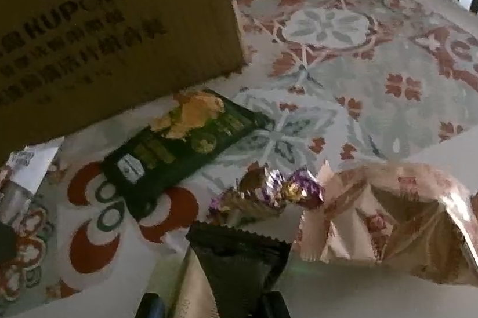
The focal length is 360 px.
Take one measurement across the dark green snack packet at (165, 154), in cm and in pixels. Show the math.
Actual size ≈ 8.7 cm
Opposite edges: (115, 192), (235, 103)
Size in the image = √((235 - 115)² + (192 - 103)²) = 149 px
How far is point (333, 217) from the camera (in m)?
0.122
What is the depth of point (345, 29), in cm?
24.2
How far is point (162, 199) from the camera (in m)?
0.188
